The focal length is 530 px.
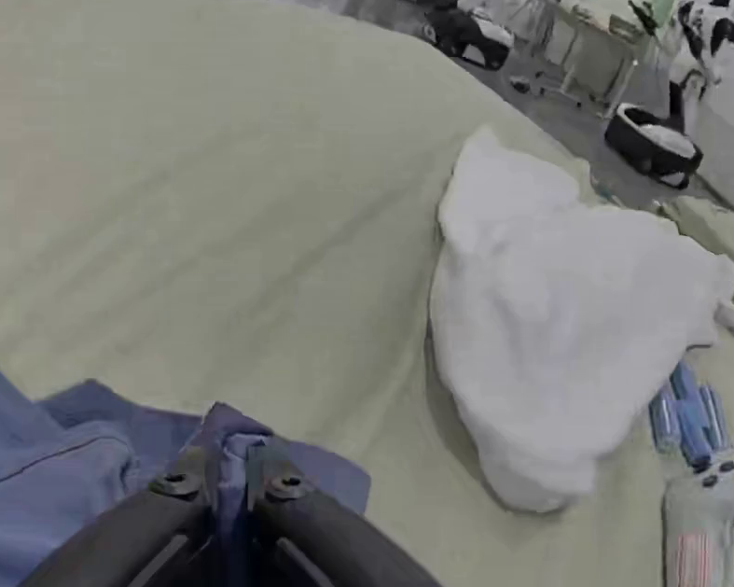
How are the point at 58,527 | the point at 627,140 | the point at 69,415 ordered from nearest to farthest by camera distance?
1. the point at 58,527
2. the point at 69,415
3. the point at 627,140

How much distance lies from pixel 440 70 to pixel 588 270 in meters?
0.56

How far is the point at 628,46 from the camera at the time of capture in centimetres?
391.2

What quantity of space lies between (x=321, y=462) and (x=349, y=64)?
1.906 feet

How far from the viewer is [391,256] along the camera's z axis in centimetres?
35.8

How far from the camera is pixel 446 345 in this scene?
28.9 cm

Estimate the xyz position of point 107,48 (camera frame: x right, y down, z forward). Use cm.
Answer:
(-25.8, -25.1, 45.5)

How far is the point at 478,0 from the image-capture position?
12.644ft

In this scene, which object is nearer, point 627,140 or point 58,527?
point 58,527

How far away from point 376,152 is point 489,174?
0.12 meters

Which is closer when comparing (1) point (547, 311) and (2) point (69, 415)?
(2) point (69, 415)

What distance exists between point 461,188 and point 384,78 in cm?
28.5

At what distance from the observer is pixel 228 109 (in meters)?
0.44

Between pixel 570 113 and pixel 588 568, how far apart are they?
4.31m

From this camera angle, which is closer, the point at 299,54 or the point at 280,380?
the point at 280,380

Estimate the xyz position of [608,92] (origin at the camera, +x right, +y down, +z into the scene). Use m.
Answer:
(2.556, -1.897, 4.889)

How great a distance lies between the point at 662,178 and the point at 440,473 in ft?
12.81

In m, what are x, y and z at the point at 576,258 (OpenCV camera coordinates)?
(0.171, -0.023, 0.415)

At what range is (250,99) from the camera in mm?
470

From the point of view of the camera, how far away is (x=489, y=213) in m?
0.43

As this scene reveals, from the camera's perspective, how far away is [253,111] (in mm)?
450

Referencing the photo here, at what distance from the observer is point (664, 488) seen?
11.52 inches

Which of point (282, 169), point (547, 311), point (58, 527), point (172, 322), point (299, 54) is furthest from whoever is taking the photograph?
point (299, 54)
